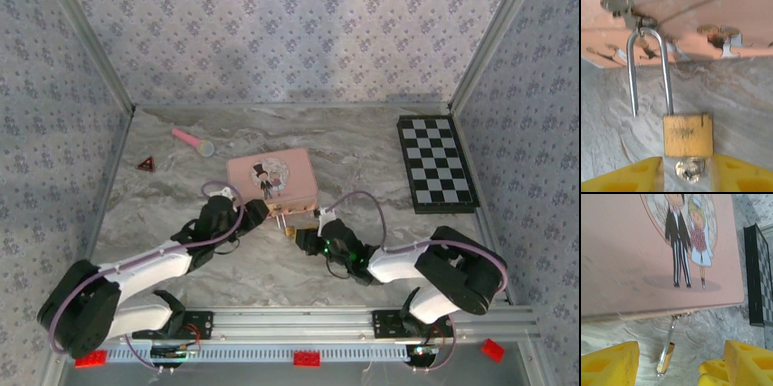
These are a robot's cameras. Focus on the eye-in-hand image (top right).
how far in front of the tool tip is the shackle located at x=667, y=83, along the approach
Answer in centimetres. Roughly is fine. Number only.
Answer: 6
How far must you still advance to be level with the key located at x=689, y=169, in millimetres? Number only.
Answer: 34
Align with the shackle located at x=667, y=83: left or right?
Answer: left
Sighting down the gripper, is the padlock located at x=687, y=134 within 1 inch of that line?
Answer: yes
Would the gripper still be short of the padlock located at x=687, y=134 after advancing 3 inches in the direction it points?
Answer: no
